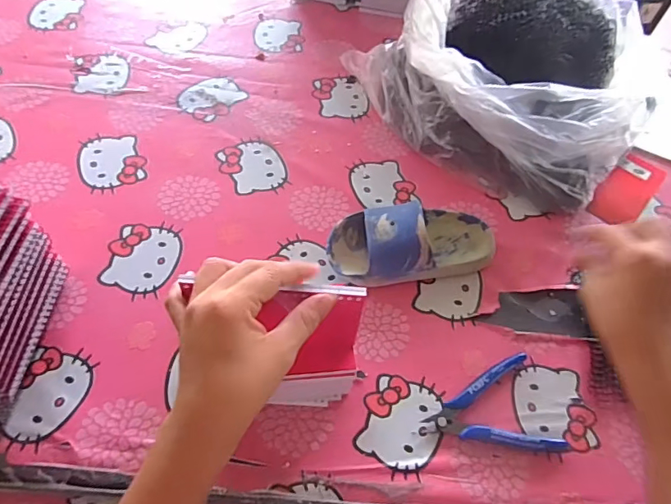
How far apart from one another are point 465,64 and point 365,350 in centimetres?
30.6

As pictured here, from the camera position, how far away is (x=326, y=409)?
0.434 meters

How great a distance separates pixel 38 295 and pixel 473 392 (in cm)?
40.3

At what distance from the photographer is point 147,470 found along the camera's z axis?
28.5 cm

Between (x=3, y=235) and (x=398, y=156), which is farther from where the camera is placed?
(x=398, y=156)

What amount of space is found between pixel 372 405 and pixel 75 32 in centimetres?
64.9

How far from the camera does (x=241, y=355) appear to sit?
284mm

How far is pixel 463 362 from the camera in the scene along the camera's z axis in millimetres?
466

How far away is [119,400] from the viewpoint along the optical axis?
1.404 ft

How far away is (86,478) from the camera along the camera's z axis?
39.3 cm

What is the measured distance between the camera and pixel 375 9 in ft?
2.479

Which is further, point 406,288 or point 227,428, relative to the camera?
point 406,288

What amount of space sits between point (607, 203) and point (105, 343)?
59.6 centimetres

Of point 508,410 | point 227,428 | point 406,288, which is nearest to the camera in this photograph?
point 227,428

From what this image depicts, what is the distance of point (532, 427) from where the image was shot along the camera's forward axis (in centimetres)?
43.9

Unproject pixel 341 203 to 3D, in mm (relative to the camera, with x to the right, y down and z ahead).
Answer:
(7, -56, 559)

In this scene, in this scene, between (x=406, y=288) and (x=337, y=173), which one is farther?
(x=337, y=173)

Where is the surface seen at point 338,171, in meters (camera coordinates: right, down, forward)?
(0.003, -0.098, 0.583)

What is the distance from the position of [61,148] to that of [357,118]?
0.363 m

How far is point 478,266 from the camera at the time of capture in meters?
0.509

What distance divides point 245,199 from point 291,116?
0.143 meters

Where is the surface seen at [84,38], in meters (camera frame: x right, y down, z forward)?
(-0.351, -0.299, 0.675)

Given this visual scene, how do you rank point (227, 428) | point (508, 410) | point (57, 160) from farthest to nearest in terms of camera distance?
1. point (57, 160)
2. point (508, 410)
3. point (227, 428)
